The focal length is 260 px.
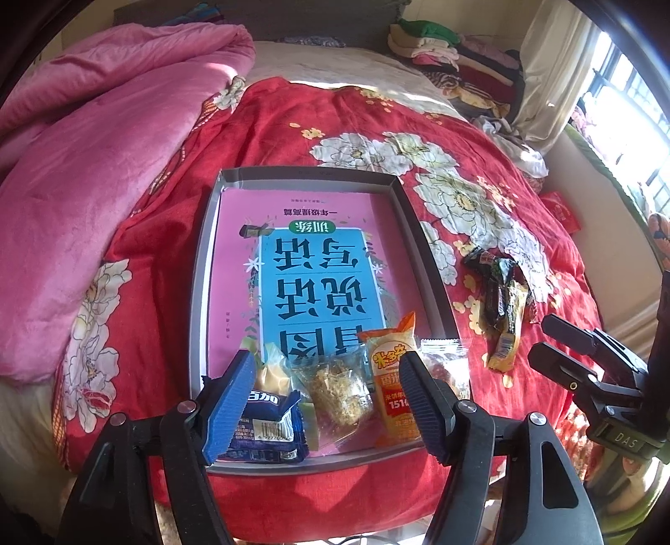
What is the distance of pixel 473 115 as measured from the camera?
1203 mm

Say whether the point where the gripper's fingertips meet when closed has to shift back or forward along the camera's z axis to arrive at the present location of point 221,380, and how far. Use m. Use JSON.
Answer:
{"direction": "back", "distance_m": 0.040}

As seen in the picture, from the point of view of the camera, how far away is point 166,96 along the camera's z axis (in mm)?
301

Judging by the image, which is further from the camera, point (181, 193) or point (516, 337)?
point (181, 193)

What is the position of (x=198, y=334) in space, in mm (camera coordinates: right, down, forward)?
(-107, 38, 189)

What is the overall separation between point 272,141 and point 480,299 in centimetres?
36.6

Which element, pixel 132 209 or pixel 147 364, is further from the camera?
pixel 132 209

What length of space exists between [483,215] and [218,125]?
1.516 feet

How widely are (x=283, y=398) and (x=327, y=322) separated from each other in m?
0.086

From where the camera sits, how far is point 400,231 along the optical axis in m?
0.296

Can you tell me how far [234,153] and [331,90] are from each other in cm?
40.7

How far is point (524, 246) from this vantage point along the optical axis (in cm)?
32.5

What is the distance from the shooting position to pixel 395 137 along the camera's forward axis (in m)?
0.426

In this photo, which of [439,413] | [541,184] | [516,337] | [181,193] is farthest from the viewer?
[541,184]

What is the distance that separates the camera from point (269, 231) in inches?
10.47

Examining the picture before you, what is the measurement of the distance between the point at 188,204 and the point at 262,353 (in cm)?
17.9

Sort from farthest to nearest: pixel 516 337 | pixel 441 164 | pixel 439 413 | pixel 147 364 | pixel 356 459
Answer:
1. pixel 441 164
2. pixel 516 337
3. pixel 147 364
4. pixel 356 459
5. pixel 439 413

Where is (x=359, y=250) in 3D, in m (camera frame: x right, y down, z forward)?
(0.032, -0.040, 0.274)

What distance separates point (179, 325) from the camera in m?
0.208

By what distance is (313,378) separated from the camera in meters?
0.183

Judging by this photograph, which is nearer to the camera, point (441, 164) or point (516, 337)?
point (516, 337)

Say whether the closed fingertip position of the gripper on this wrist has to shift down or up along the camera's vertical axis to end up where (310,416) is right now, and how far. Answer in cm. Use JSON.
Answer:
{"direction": "down", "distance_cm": 6.0}

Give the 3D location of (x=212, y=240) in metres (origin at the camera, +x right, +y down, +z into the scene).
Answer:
(-0.121, -0.049, 0.246)

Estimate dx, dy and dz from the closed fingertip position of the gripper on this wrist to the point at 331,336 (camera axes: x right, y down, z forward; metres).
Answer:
(0.002, 0.009, 0.095)

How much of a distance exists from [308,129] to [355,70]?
69.3 centimetres

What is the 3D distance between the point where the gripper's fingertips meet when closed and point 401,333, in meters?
0.071

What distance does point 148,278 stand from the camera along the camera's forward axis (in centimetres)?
22.8
